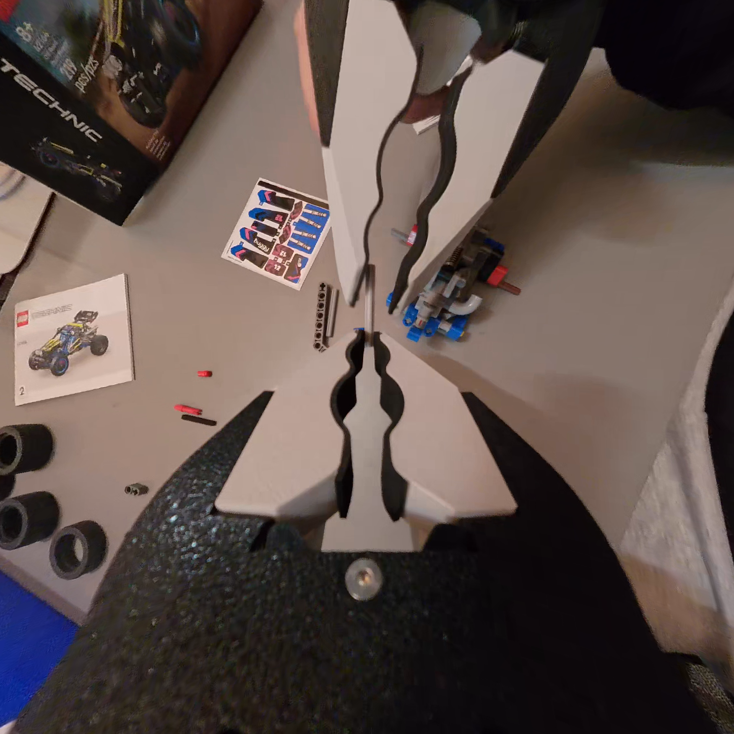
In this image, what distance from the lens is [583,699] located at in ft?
0.127

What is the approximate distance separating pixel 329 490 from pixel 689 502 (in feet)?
1.012

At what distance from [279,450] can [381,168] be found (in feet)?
0.843

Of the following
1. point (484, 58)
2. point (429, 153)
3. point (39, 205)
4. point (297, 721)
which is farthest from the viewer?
point (39, 205)

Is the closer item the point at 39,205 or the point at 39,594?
the point at 39,594

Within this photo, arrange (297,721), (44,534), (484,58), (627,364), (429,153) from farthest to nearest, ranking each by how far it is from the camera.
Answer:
1. (44,534)
2. (429,153)
3. (627,364)
4. (484,58)
5. (297,721)

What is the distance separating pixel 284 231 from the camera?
0.266m

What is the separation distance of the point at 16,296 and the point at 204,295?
22.4 centimetres

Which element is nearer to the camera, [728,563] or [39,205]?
[728,563]

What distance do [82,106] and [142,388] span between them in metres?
0.220

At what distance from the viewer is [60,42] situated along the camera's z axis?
0.205 meters

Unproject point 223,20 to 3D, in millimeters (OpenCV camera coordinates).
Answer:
(-127, -307, 273)

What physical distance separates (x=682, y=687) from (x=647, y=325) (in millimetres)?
224

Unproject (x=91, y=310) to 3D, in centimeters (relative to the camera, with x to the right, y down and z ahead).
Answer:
(-26.5, -5.4, 29.6)

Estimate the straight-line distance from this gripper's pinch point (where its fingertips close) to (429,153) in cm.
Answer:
18.9

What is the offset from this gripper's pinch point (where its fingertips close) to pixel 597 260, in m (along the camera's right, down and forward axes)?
(0.159, -0.059, 0.060)

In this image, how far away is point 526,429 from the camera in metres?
0.210

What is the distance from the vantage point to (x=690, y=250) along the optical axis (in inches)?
7.94

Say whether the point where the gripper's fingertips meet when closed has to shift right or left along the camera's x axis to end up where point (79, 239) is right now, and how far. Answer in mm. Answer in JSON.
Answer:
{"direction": "left", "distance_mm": 291}

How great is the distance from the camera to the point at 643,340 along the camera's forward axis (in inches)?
7.94

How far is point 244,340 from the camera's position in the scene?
0.262 metres

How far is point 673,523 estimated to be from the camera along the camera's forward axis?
0.240 m

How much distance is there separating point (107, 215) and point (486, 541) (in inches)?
15.24

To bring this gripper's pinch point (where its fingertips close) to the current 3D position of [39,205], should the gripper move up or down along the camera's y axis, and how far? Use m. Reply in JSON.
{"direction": "up", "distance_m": 0.155}

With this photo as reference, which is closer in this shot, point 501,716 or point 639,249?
point 501,716

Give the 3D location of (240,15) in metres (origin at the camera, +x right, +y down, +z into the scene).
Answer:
(-0.116, -0.323, 0.283)

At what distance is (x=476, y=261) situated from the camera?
8.33 inches
